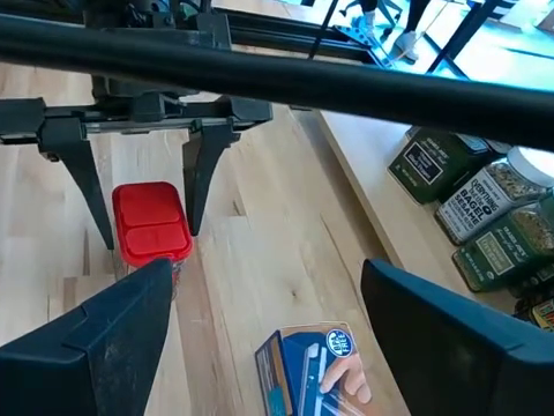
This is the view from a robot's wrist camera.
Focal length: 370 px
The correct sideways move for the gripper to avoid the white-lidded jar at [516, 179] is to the left.
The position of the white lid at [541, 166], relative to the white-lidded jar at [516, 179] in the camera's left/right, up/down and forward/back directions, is 1.0 cm right, 0.9 cm up and 1.4 cm back.
